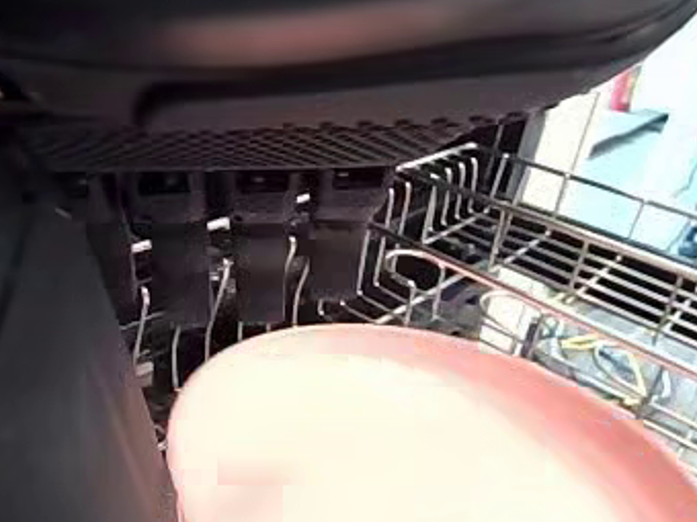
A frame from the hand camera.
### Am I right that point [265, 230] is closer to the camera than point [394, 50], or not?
no

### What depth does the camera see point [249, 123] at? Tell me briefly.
68 millimeters, roughly.

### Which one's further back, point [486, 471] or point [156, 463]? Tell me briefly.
point [486, 471]

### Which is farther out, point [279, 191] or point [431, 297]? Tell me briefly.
It would be point [431, 297].

